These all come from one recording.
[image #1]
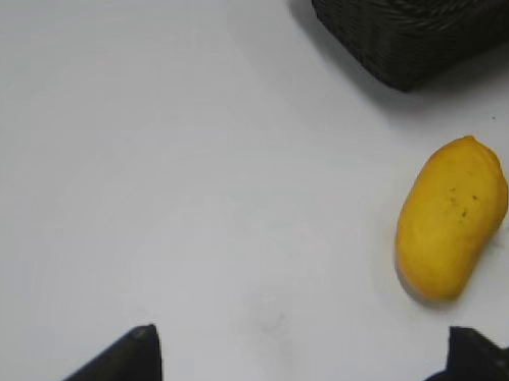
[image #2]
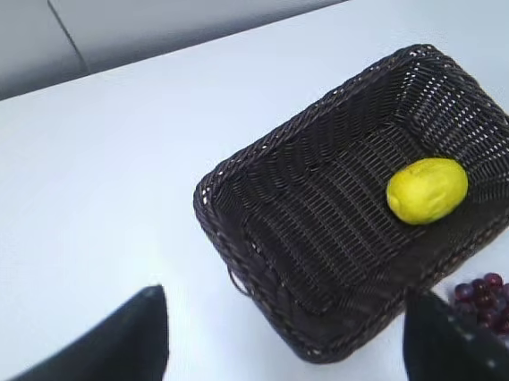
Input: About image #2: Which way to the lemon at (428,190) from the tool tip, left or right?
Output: right
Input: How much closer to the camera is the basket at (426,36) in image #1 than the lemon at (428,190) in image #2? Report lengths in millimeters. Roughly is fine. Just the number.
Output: 106
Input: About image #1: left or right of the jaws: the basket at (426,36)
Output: right
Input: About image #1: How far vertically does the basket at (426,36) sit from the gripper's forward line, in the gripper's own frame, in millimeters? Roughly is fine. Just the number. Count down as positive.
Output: -74
